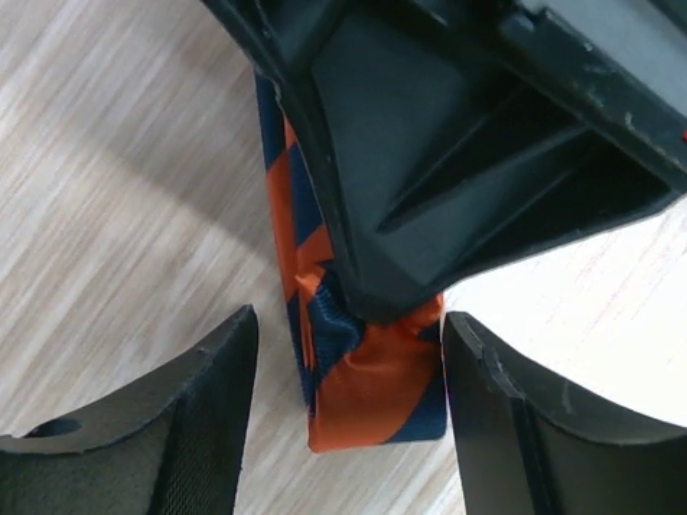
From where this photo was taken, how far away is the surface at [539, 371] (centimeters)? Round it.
10 centimeters
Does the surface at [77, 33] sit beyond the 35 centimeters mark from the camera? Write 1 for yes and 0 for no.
0
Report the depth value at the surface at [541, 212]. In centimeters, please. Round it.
10 centimeters
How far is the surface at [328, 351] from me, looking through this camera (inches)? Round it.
5 inches
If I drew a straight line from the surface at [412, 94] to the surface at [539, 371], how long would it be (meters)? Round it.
0.05 meters
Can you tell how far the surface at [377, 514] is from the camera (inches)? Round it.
6 inches
